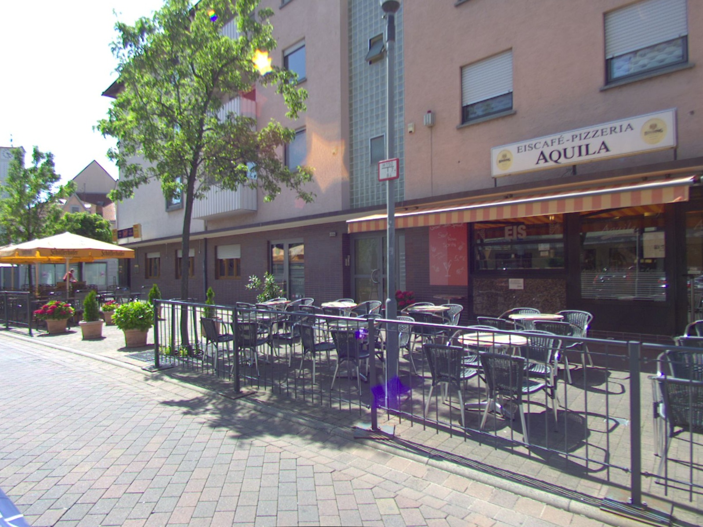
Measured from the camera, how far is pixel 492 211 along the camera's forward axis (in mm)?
7542

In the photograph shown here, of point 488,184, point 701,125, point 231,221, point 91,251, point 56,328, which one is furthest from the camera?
point 231,221

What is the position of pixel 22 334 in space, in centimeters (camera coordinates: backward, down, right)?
(-1033, 169, -810)

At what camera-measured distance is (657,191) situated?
6074 mm

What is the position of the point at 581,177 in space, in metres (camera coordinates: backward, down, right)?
(-7.77, -1.44, 3.94)

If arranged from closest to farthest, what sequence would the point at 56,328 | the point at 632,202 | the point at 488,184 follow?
the point at 632,202 < the point at 488,184 < the point at 56,328

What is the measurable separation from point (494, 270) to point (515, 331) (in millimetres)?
1298

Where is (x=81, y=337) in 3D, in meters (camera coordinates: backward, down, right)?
(-9.39, 1.60, -6.00)

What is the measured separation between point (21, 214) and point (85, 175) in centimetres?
3993

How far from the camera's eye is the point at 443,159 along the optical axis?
1054cm

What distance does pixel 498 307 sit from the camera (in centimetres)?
963

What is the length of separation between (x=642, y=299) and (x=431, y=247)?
432 cm

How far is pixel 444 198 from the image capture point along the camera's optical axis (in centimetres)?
963

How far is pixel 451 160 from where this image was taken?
1038 centimetres

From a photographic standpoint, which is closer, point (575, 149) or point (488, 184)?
point (575, 149)

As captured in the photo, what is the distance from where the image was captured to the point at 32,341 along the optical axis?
9.22 metres

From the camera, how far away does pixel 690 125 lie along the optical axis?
7.44 m

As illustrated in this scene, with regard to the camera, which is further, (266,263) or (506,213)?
(266,263)

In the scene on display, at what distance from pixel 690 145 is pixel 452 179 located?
4.30 meters

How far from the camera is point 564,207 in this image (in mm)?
6785

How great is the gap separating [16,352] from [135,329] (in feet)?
7.09

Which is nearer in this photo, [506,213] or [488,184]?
[506,213]

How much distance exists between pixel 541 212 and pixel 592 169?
2.24 m
